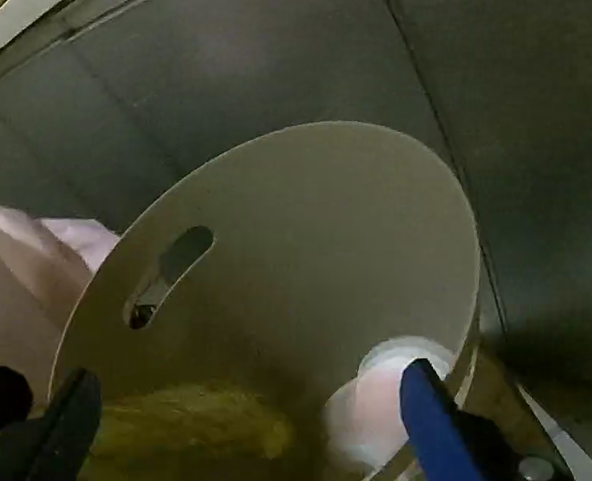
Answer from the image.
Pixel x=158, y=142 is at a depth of 0.566 m.
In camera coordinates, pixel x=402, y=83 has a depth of 0.337 m.
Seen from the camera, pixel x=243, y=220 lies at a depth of 0.299 m.
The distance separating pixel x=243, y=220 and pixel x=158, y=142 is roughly 0.315 m.
